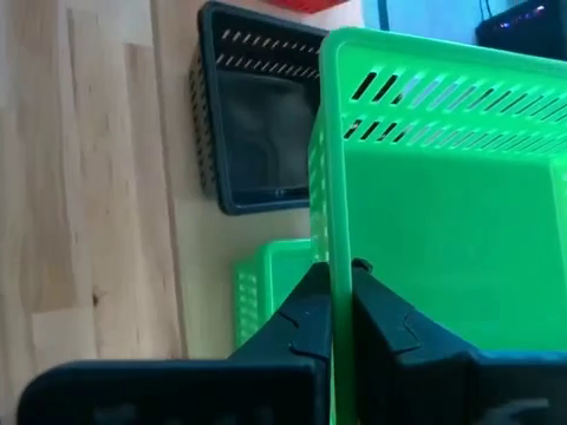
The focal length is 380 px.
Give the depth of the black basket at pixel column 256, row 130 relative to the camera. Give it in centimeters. 27.9
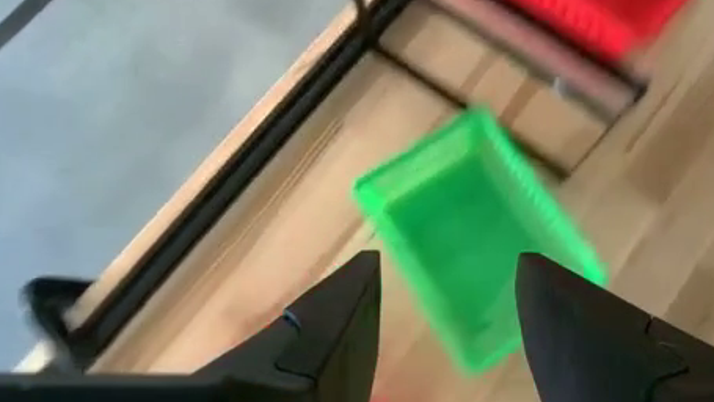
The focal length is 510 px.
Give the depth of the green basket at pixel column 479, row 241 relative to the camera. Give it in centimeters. 39.2
